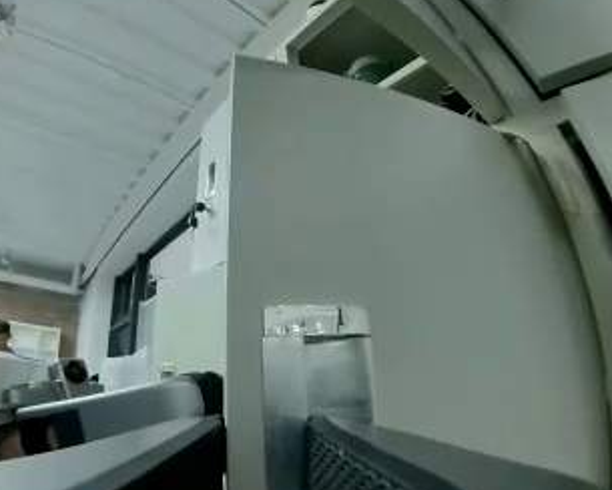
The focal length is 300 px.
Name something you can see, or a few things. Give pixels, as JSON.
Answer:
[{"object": "metal latch plate", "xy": [312, 410]}]

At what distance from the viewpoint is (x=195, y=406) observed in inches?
5.03

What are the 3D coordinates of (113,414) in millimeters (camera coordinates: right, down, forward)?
(-86, 76, 108)

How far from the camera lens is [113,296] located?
334.1cm

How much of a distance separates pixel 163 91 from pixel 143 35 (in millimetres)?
401

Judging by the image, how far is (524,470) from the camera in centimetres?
5.1

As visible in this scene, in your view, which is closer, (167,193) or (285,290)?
(285,290)

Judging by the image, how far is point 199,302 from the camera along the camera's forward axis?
43.1 centimetres

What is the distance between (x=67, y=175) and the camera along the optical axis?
7.108ft

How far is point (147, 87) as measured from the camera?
1669 mm

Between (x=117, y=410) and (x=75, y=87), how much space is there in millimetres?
2256

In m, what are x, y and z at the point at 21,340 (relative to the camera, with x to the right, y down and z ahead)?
(-3.721, 1.198, 2.849)

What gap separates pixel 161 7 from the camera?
125.7cm

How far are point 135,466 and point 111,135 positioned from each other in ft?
8.23

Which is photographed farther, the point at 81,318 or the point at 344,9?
the point at 81,318

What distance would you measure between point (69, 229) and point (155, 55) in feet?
8.17

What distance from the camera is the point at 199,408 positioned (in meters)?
0.13

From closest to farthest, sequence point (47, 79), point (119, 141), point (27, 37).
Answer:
point (27, 37) < point (47, 79) < point (119, 141)
